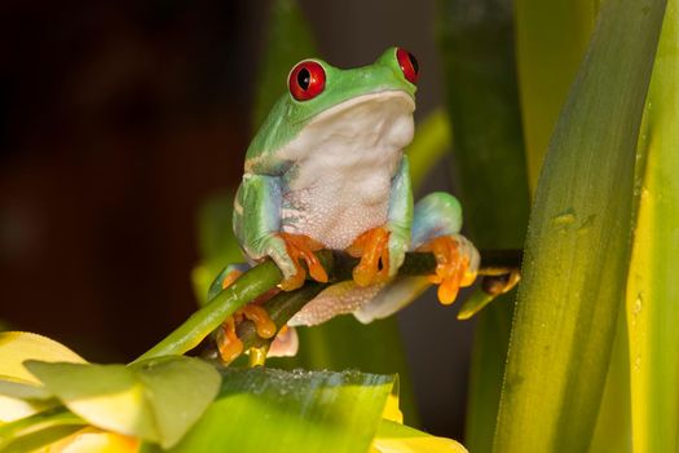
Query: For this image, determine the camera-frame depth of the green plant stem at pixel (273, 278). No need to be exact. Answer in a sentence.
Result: I'd say 247 millimetres.
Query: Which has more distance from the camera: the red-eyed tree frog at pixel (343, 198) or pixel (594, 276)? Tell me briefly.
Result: The red-eyed tree frog at pixel (343, 198), I'd say.
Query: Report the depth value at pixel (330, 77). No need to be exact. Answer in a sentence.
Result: I'd say 299 millimetres.
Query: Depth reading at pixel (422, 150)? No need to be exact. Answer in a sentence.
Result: Its depth is about 422 millimetres.
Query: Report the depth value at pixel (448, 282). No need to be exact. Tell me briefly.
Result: 292 millimetres.
